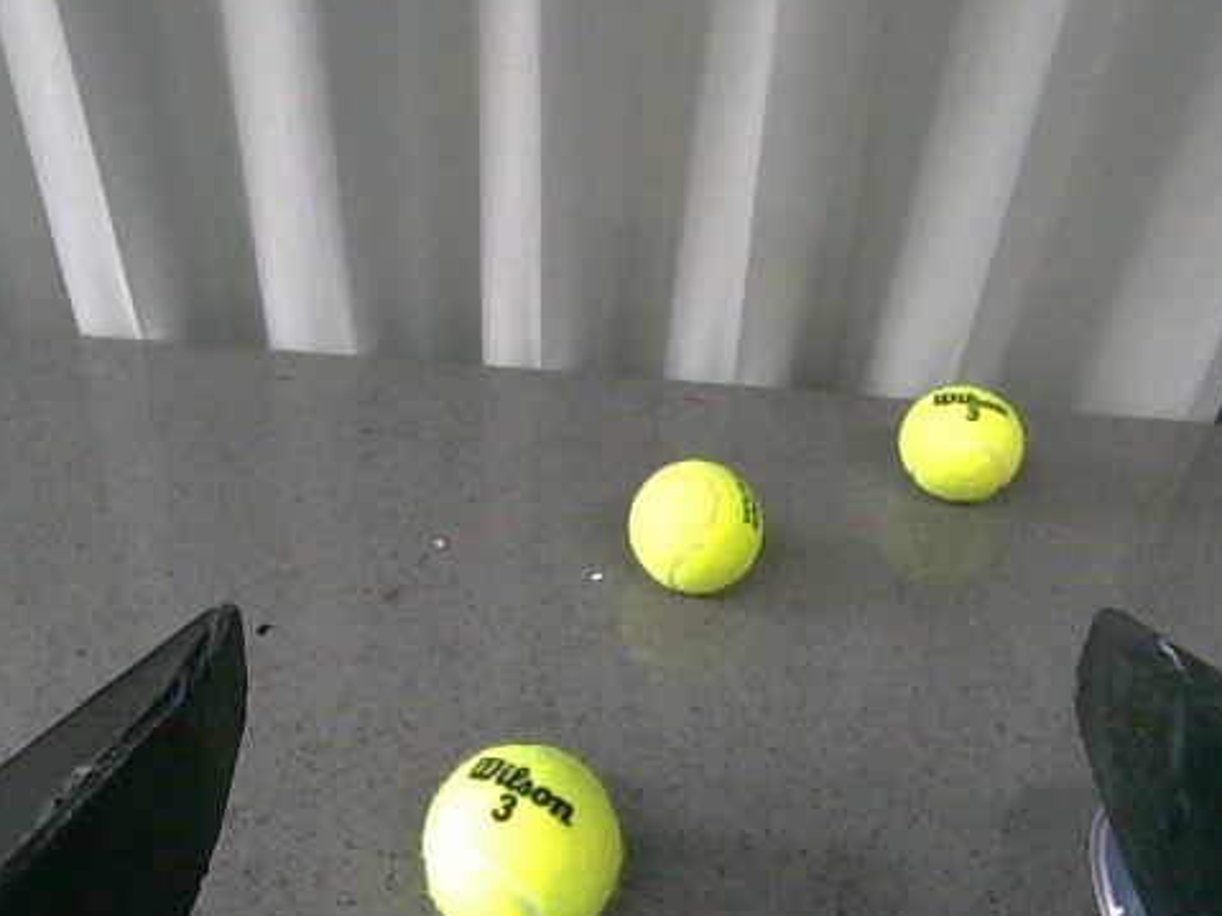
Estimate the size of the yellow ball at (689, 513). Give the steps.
True size: about 6.5 cm
Edge pixels: (666, 467), (725, 586)
Size in the image = sqrt((725 - 666)^2 + (586 - 467)^2) = 133 px
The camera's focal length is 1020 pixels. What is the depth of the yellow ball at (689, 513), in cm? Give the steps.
Distance = focal length * true size / size in the image = 1020 * 6.5 / 133 = 49.8 cm
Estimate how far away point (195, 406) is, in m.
0.661
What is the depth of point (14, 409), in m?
0.650
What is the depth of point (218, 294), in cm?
74.9
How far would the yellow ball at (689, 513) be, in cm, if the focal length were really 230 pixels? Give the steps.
Distance = focal length * true size / size in the image = 230 * 6.5 / 133 = 11.2 cm
